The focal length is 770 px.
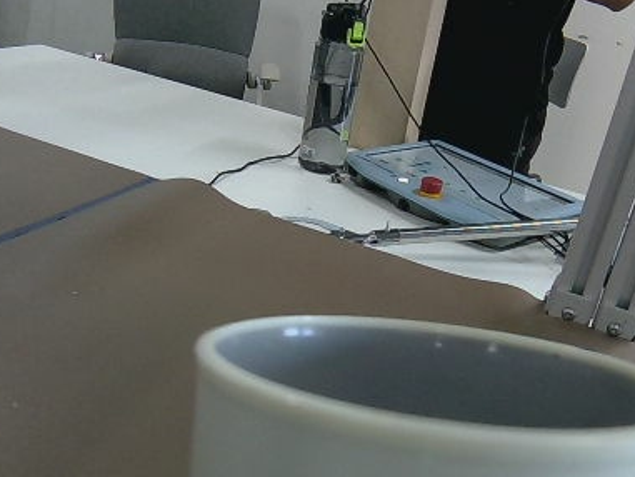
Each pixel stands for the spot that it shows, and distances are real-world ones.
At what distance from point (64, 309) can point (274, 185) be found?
59.4 centimetres

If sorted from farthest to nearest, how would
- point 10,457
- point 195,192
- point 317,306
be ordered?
1. point 195,192
2. point 317,306
3. point 10,457

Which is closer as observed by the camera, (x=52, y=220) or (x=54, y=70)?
(x=52, y=220)

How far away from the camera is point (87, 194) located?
660 mm

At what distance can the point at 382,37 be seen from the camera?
3.958 feet

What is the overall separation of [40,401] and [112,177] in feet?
1.126

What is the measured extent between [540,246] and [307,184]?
1.065ft

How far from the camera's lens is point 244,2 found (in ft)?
7.646

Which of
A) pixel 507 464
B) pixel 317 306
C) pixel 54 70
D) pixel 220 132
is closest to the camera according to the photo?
pixel 507 464

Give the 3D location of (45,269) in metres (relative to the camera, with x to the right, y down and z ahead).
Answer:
(-0.185, 0.021, 0.527)

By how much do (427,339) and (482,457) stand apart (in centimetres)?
6.8

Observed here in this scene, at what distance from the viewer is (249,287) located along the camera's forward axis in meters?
0.547

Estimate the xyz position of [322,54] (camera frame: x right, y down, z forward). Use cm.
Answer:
(0.7, -25.4, 107.7)

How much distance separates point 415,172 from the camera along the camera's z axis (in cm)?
110.0

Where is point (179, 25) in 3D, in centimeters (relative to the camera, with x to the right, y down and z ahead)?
(-41.4, -63.6, 234.5)

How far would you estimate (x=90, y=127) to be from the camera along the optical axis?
116.9cm

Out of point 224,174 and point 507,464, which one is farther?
point 224,174

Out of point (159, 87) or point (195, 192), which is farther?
point (159, 87)

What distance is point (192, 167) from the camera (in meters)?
1.074

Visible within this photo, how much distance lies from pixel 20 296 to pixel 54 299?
0.068 feet

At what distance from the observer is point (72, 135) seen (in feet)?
3.677

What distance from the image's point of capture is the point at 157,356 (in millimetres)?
451

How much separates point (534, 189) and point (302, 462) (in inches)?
40.87
